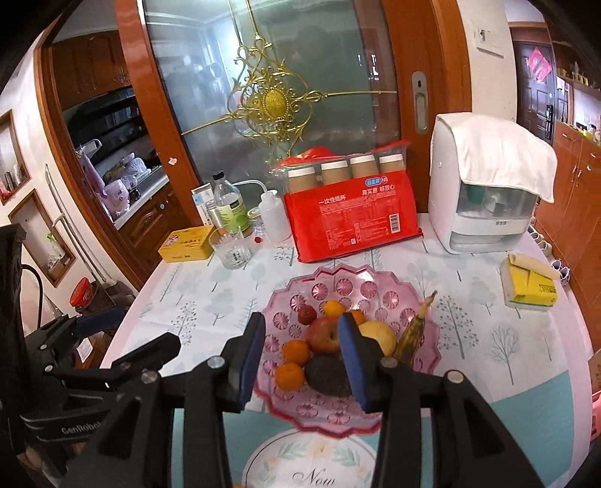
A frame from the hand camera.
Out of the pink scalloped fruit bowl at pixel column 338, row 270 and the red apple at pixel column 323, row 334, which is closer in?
red apple
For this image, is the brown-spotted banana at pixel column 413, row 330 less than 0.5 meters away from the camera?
Yes.
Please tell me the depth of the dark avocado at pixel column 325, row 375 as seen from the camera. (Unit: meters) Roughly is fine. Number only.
0.27
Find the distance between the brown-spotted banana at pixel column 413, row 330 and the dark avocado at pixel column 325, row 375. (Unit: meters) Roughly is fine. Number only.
0.13
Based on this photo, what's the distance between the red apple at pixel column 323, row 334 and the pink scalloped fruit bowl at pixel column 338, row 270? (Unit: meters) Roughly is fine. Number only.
0.12
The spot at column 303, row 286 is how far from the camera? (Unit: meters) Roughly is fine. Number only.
0.39
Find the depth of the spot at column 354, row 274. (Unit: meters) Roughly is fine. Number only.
0.39
